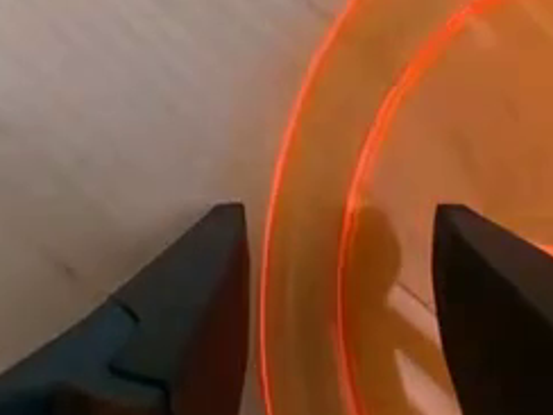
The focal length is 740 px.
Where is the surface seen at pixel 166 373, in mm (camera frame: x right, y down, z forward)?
(-9, 14, 64)

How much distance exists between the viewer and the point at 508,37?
0.400 ft

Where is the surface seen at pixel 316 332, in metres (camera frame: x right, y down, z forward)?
(0.006, 0.018, 0.110)

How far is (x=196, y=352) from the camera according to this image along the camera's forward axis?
71 millimetres

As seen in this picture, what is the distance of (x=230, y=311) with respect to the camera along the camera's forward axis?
0.089m

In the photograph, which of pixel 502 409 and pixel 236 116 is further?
pixel 236 116

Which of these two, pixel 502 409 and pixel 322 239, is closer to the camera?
pixel 502 409

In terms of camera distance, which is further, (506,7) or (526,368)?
(506,7)

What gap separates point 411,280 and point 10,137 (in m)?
0.063

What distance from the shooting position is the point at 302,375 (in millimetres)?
109

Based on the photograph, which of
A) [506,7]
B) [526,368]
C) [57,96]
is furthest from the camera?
[506,7]

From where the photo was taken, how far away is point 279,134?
11.0cm

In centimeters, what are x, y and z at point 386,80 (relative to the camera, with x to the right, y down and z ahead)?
(1.7, -2.0, 11.5)

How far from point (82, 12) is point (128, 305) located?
48 millimetres

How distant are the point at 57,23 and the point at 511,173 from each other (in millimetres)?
74

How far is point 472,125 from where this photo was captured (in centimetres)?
11.9

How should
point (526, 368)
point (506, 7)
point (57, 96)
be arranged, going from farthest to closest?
point (506, 7)
point (57, 96)
point (526, 368)

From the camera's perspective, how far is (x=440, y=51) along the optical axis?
0.118 metres

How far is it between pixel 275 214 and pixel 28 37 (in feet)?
0.141

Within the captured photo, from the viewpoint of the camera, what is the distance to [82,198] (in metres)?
0.102

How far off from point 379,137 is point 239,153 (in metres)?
0.022

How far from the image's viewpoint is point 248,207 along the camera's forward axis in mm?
108
